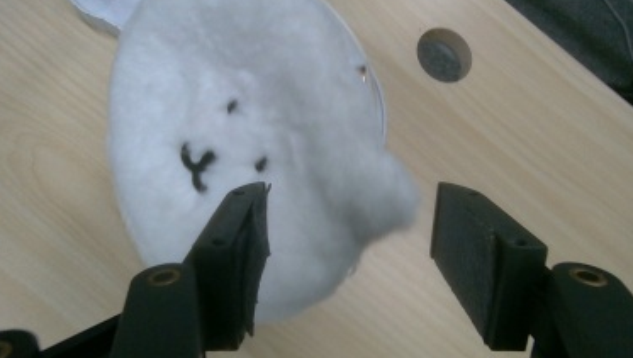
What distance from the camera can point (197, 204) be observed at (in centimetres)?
15.5

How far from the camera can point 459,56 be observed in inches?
12.35

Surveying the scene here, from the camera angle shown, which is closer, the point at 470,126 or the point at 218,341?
the point at 218,341

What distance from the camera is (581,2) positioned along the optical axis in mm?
1210

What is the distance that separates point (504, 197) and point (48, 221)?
32.9 cm

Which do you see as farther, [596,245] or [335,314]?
[596,245]

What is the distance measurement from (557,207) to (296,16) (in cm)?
28.2

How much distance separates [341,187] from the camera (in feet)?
0.41

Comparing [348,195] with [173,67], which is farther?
[173,67]

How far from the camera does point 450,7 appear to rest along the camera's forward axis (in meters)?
0.32

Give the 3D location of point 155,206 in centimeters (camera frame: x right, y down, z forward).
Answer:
(-6.9, 1.2, 15.7)

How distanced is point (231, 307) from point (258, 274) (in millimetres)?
17

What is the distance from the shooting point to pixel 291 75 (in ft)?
0.42

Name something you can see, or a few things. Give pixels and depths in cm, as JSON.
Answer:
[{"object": "plush", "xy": [246, 126], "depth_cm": 14.8}]

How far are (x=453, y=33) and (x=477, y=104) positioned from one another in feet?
0.22

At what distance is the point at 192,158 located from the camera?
0.16 metres

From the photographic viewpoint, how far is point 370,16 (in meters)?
0.31

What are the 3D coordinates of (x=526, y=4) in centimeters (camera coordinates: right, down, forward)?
(66.8, -55.5, 116.9)
